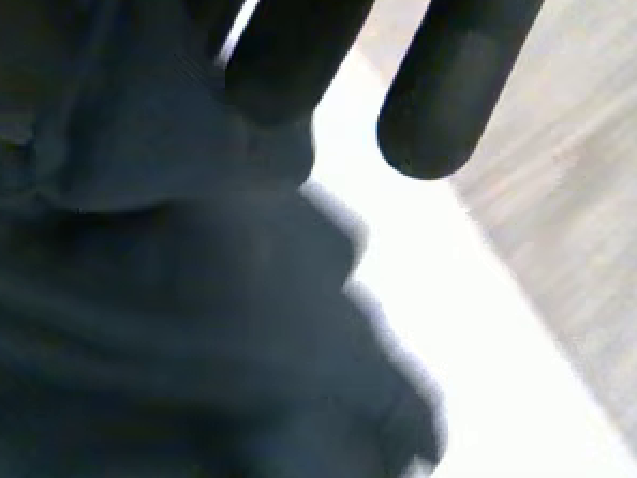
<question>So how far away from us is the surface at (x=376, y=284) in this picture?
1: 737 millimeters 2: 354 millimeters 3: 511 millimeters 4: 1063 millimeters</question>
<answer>3</answer>
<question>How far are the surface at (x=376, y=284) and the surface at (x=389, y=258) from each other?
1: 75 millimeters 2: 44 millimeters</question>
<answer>2</answer>
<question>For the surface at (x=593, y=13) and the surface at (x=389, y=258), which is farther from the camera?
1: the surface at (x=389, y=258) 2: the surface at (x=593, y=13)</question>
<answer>2</answer>
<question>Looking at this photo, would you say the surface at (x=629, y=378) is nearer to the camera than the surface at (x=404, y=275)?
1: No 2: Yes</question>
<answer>1</answer>
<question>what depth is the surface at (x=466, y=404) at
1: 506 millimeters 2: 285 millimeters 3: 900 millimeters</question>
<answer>1</answer>
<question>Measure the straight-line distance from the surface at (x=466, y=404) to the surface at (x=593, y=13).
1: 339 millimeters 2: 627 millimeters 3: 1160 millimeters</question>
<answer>1</answer>
